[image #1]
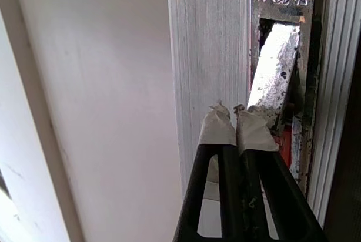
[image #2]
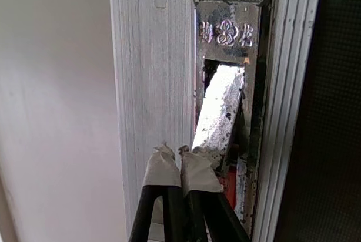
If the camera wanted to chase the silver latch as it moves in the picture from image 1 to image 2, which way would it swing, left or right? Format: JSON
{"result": "left"}

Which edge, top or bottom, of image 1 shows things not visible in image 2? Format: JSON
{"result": "bottom"}

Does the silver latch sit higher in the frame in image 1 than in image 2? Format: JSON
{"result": "yes"}

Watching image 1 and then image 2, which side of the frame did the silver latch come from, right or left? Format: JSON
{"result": "right"}

